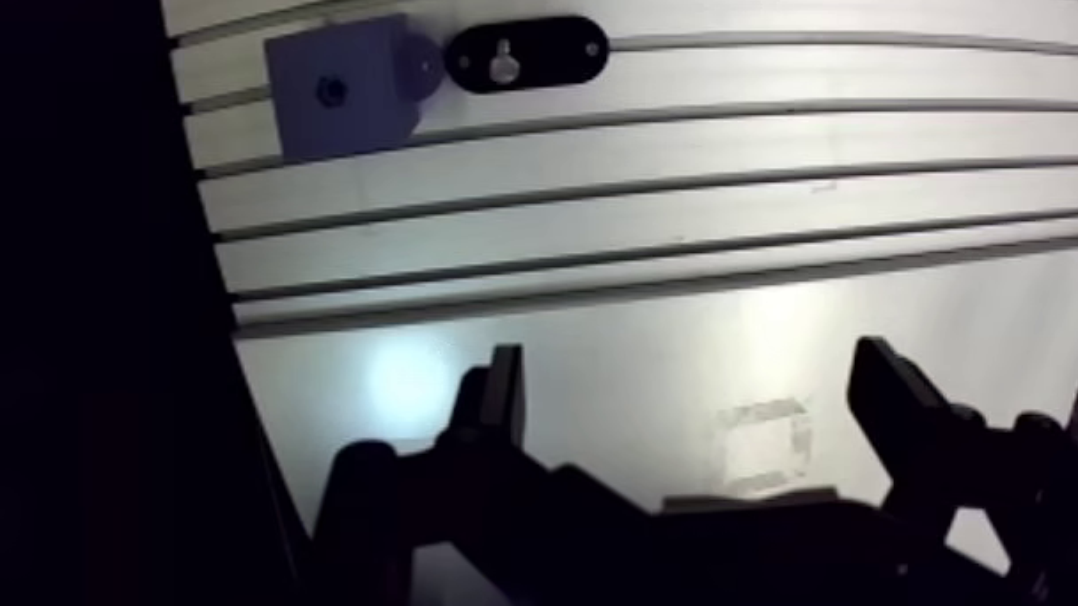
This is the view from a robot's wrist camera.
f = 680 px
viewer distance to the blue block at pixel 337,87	37.1 cm
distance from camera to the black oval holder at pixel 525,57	41.8 cm
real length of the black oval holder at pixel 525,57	10.7 cm
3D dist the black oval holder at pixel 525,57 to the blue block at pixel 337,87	12.1 cm
